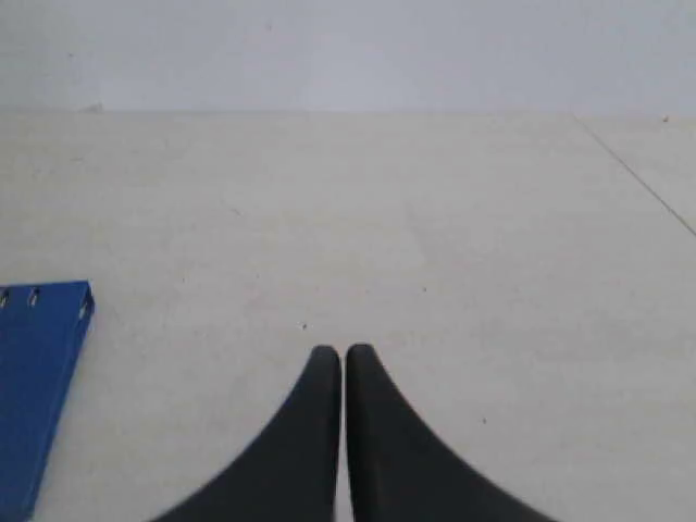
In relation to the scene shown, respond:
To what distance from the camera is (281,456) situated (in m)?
0.074

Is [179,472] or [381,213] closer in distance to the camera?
[179,472]

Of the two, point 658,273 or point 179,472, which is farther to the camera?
point 658,273

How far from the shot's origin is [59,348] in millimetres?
336

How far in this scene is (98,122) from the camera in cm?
63.5

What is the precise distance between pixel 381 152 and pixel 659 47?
14.31 inches

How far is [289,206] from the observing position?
50.2 centimetres

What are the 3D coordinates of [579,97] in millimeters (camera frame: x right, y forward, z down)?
(293, 680, -179)

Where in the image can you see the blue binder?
[38,381]

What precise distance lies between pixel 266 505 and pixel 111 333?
33.9 cm

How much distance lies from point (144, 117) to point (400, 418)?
2.113 ft

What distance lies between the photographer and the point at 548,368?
0.350 meters

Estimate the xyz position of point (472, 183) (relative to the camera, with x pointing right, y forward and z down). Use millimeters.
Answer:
(129, 548, -58)

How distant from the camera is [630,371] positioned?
0.351 m

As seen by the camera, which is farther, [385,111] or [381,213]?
[385,111]

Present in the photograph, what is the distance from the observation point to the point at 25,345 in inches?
13.27

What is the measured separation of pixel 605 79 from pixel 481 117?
0.153 m

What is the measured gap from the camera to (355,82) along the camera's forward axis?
64.6cm
